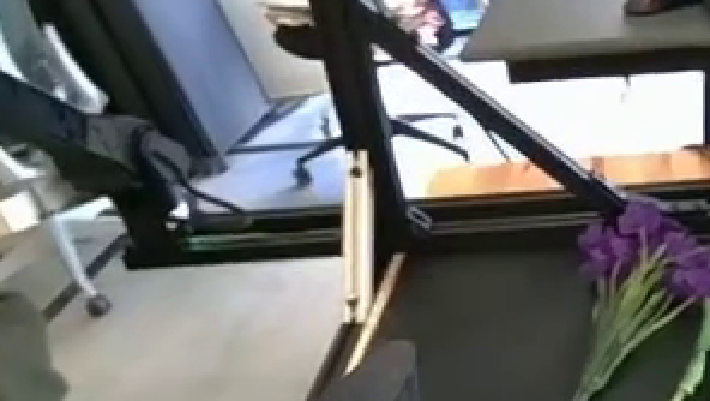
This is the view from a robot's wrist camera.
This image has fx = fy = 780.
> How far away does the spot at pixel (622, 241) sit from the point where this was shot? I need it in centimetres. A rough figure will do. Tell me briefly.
The range from the camera to the spot at pixel (622, 241) is 61 centimetres.
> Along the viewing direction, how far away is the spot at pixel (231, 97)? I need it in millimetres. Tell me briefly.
Looking through the camera, the spot at pixel (231, 97) is about 3558 millimetres away.
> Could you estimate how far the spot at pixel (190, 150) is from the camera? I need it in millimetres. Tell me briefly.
Looking through the camera, the spot at pixel (190, 150) is about 3392 millimetres away.
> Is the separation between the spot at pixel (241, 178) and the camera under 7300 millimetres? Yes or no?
yes
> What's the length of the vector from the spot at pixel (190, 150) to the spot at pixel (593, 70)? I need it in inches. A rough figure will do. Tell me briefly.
Going straight from the spot at pixel (190, 150) to the spot at pixel (593, 70) covers 101 inches.
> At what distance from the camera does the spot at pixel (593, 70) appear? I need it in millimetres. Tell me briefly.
The camera is separated from the spot at pixel (593, 70) by 1021 millimetres.
